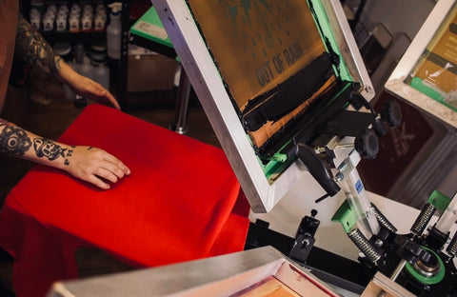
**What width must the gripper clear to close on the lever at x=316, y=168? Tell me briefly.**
It measures about 0.04m.

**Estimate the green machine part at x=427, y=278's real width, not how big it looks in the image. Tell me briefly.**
I'd estimate 0.09m.

